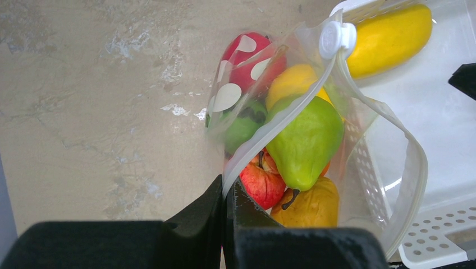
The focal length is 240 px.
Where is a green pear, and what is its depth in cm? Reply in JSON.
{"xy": [303, 148], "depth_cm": 20.0}
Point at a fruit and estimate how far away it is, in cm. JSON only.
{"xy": [394, 33], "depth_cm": 26.9}
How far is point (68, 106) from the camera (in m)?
0.356
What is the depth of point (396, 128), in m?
0.330
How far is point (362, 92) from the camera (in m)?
0.323
